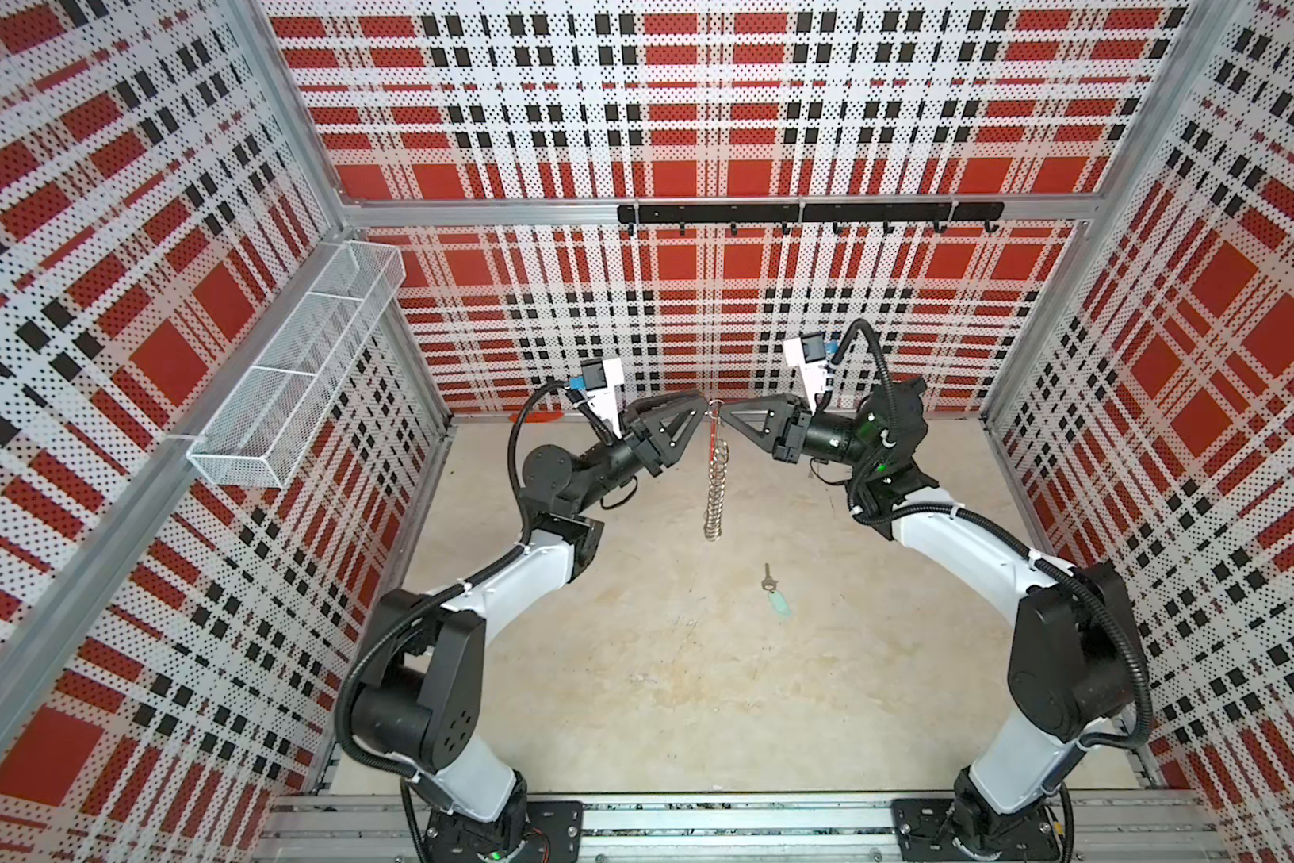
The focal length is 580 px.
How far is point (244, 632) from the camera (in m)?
0.736
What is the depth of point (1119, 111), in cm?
83.0
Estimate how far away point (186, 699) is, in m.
0.653
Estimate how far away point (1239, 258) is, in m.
0.709
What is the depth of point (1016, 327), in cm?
111.8
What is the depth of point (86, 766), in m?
0.545
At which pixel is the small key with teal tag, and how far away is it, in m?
(769, 583), 0.996 m
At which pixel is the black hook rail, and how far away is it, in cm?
(682, 214), 90.6 cm
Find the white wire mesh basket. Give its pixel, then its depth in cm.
(256, 437), 69.7 cm
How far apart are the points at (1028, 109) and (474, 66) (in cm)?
77.6
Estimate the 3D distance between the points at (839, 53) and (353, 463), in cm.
96.6
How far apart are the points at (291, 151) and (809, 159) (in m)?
0.756
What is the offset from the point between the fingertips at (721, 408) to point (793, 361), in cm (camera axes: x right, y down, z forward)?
8.1, -5.1, -3.8
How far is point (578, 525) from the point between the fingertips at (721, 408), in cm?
22.2
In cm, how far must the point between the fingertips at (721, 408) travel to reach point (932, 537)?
27.9
